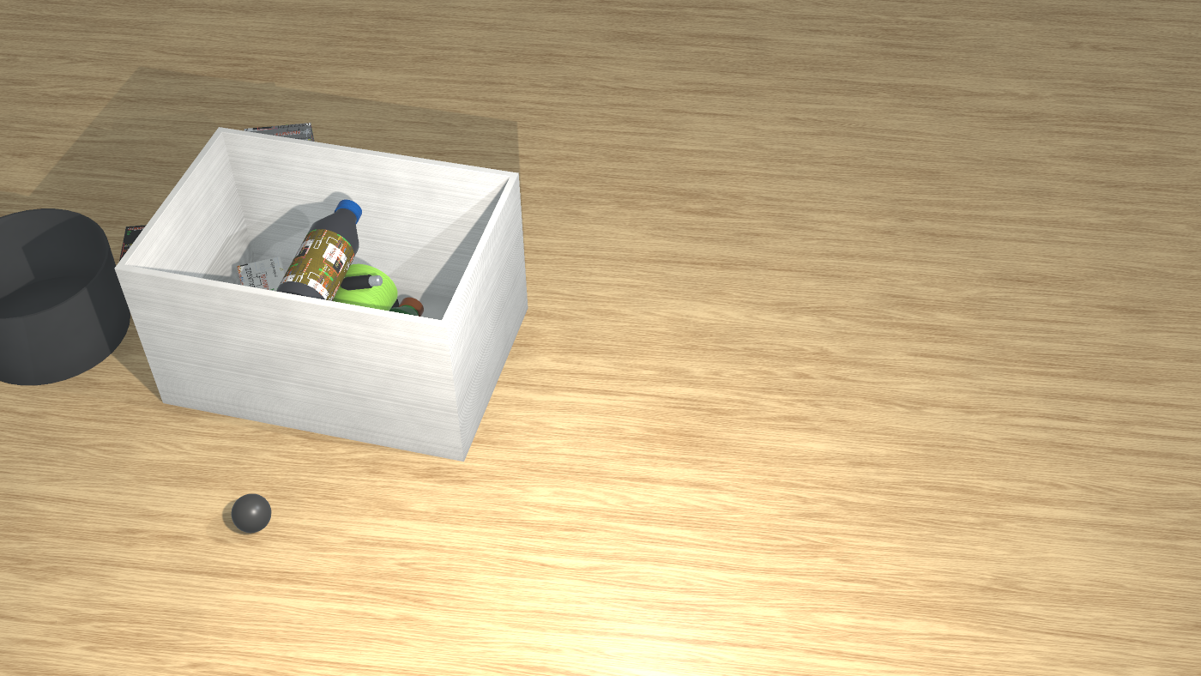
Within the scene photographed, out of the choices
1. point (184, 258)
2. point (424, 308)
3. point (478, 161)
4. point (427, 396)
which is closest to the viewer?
point (427, 396)

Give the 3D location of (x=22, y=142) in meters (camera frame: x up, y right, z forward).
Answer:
(0.286, -0.847, 2.002)

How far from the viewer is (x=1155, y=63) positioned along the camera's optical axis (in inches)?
83.07

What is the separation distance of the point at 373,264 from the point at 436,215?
0.139 meters

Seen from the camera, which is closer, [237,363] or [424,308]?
[237,363]

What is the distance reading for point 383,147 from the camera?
1984 mm

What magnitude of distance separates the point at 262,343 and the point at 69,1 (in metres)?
1.075

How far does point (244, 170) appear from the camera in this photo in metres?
1.689

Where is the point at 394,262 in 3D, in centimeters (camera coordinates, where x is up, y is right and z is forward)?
(9.7, -26.2, 173.8)

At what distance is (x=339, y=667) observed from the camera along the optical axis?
138.5cm

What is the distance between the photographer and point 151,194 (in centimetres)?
191.6

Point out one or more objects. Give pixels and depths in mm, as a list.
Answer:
- plug [361,282]: 1559 mm

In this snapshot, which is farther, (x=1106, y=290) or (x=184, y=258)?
(x=1106, y=290)

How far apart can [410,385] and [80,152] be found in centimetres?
80.1

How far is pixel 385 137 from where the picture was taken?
200.1 centimetres

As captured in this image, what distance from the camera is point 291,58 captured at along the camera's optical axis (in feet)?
7.041

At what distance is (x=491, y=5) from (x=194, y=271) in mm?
823

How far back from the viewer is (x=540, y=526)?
59.31 inches
